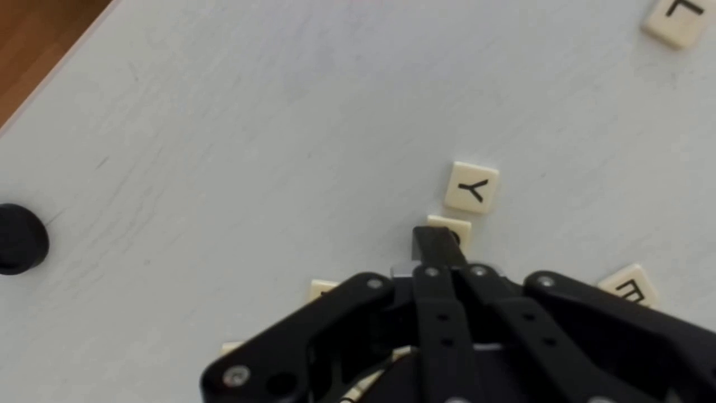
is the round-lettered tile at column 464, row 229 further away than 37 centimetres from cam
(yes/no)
no
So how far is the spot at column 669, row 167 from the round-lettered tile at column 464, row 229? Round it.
8 centimetres
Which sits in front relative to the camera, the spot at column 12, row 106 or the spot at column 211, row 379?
the spot at column 211, row 379
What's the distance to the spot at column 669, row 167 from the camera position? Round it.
16 centimetres
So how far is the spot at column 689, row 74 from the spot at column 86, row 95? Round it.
24 centimetres
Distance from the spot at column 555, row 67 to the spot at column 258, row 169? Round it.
12 centimetres
